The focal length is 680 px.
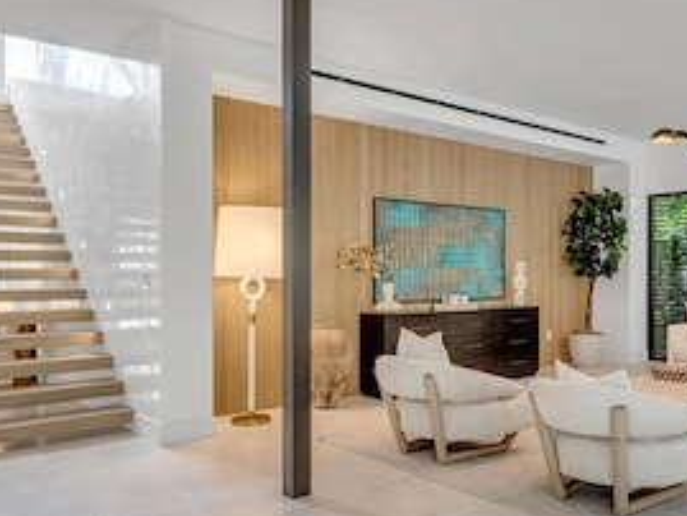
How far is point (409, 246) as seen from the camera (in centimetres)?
719

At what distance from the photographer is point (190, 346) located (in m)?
5.11

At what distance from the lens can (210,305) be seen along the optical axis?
204 inches

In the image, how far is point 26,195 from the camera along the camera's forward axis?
768 centimetres

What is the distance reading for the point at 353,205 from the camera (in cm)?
685

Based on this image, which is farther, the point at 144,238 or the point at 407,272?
the point at 407,272

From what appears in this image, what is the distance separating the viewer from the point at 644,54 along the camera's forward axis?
508 centimetres

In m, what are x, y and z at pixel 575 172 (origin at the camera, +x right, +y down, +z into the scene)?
(3.15, -1.15, 8.77)

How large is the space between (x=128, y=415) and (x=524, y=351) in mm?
4185

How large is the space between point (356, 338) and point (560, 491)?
357 cm

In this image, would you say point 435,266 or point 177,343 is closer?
point 177,343

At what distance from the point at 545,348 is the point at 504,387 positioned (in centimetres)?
443

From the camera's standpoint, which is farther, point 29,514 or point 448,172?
point 448,172

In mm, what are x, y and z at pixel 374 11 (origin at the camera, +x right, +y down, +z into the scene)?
(249, -1622, 4619)

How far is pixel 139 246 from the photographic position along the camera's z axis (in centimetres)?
542

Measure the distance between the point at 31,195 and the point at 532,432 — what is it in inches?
221

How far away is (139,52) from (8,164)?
3.35 m

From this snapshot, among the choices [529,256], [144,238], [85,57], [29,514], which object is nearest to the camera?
[29,514]

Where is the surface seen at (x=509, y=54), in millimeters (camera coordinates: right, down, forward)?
(1350, -1608, 5321)

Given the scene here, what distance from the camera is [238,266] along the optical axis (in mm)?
5479

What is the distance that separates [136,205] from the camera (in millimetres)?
5470

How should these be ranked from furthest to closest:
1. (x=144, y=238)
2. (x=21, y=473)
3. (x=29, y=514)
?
(x=144, y=238), (x=21, y=473), (x=29, y=514)

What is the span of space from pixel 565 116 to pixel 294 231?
182 inches
